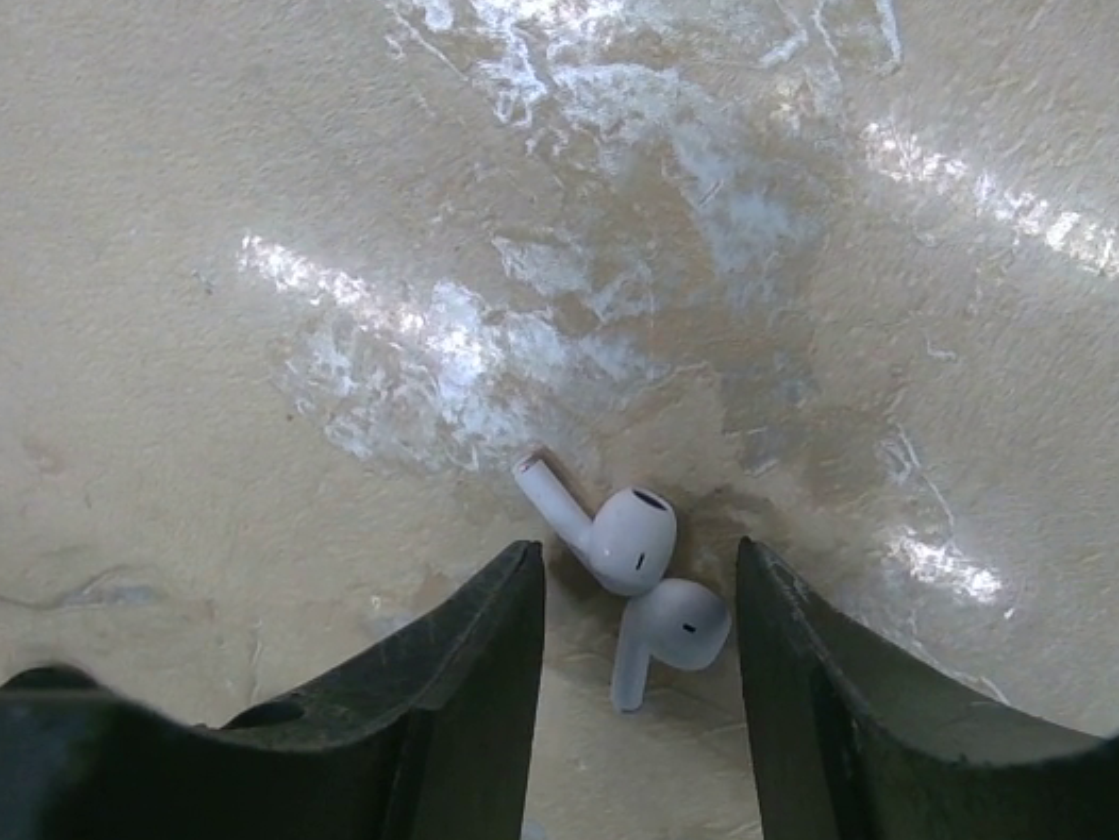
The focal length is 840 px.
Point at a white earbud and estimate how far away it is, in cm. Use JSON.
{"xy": [675, 626], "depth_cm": 14.9}
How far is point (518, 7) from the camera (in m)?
0.131
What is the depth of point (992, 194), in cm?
12.9
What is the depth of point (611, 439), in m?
0.149
